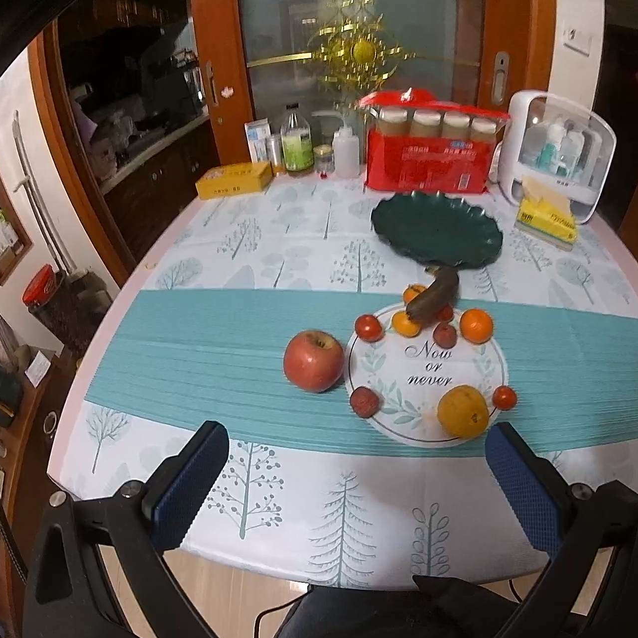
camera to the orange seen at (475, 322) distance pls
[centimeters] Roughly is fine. About 36 centimeters.
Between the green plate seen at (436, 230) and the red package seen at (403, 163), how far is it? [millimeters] About 176 millimeters.
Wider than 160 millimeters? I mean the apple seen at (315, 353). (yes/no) No.
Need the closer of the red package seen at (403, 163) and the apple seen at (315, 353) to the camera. The apple.
